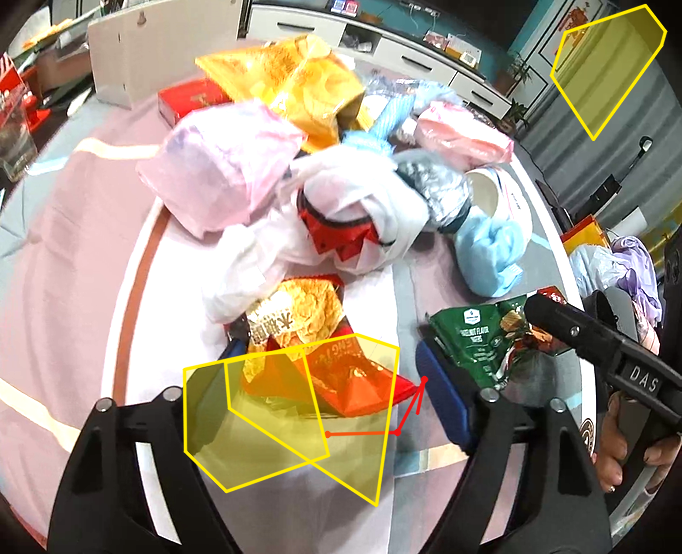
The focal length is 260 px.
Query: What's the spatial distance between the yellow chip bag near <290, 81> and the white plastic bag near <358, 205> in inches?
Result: about 4.9 inches
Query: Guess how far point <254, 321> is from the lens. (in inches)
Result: about 4.4 inches
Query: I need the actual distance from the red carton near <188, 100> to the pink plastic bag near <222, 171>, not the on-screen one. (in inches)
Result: about 5.3 inches
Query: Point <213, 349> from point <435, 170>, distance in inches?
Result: about 6.5 inches
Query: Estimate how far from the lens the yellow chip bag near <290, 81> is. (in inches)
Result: about 5.9 inches
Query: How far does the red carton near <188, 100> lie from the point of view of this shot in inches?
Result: about 6.4 inches
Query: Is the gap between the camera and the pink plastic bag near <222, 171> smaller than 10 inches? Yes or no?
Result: yes
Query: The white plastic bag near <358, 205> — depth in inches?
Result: about 4.3 inches
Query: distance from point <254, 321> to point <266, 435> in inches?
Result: about 2.2 inches
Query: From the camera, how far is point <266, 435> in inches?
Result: about 4.2 inches
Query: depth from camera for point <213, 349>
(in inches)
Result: about 4.6 inches
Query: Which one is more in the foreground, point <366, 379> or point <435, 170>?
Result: point <366, 379>
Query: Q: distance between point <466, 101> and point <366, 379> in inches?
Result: about 87.6 inches
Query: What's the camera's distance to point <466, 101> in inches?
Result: about 59.1 inches
